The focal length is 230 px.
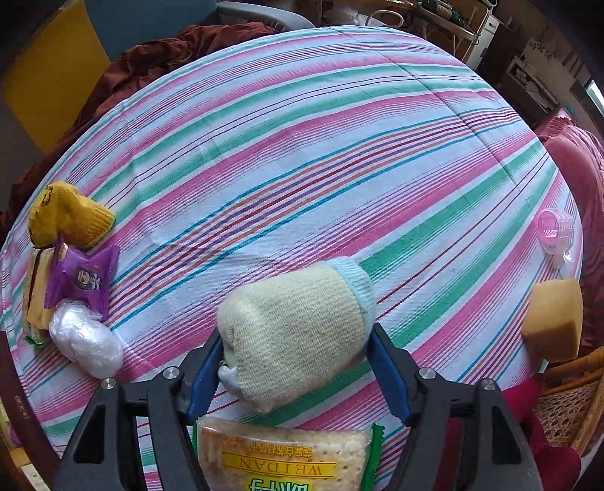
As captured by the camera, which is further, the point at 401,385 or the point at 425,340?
the point at 425,340

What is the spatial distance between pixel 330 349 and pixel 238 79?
0.262 meters

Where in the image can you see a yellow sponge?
(553, 317)

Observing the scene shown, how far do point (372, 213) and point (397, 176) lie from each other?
1.62 inches

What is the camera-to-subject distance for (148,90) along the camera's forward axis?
192mm

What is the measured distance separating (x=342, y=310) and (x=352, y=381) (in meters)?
0.055

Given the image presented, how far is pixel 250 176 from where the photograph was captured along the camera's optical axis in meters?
0.152

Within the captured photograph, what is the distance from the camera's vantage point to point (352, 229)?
141 mm

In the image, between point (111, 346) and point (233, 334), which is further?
point (111, 346)

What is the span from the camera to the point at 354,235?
0.458 feet

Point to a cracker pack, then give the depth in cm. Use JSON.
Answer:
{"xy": [287, 457], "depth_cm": 8.8}

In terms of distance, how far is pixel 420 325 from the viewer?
123 mm

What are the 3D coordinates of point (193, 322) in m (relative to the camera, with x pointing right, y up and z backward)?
(-0.062, -0.036, -0.128)

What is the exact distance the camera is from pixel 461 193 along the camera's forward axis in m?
0.147

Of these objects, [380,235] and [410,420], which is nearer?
[410,420]

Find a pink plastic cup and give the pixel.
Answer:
(555, 230)

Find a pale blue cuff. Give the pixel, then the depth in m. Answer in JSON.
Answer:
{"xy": [357, 287], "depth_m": 0.101}

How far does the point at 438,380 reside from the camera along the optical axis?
2.61 inches

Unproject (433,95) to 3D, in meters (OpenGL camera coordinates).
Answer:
(0.161, 0.198, -0.183)

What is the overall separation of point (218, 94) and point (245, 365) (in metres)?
0.238

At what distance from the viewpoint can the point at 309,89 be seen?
0.581 feet
